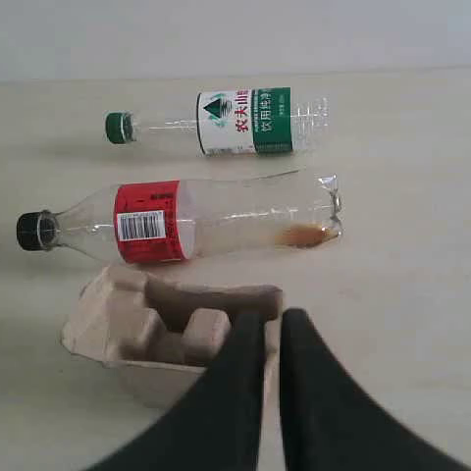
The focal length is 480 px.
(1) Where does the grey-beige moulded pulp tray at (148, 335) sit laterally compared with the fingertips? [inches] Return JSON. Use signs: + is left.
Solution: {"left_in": 2.8}
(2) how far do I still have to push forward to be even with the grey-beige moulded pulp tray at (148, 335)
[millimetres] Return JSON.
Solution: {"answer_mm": 142}
